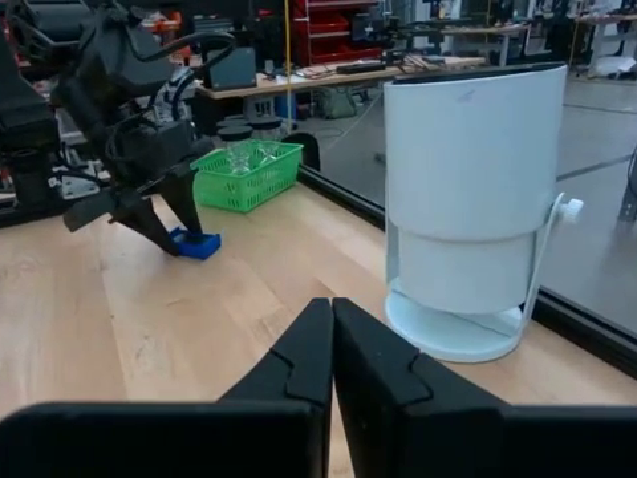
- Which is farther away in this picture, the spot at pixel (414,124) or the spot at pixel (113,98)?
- The spot at pixel (113,98).
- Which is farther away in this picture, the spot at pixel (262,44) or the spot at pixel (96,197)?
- The spot at pixel (262,44).
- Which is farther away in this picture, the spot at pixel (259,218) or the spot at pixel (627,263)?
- The spot at pixel (627,263).
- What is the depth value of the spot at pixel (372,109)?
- 4562 mm.
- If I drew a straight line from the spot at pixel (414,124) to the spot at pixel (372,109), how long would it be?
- 4519 mm.
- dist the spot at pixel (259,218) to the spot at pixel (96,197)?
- 205 mm.
